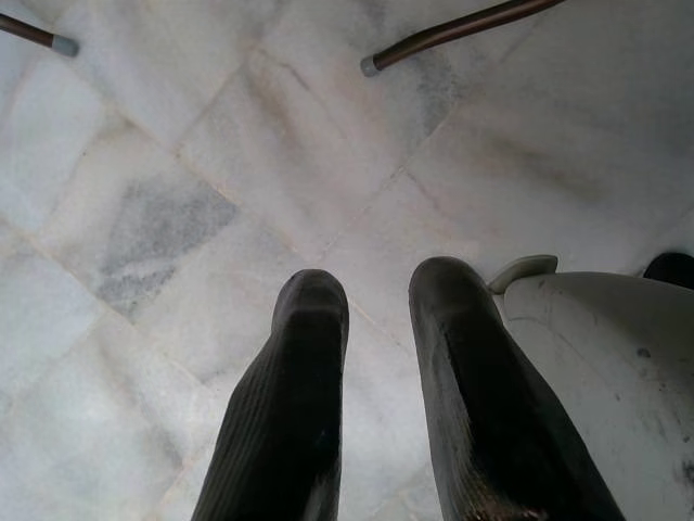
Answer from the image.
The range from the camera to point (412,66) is 62.7 cm.
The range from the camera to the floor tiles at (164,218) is 68.6 cm.
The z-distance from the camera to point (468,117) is 62.4 cm.
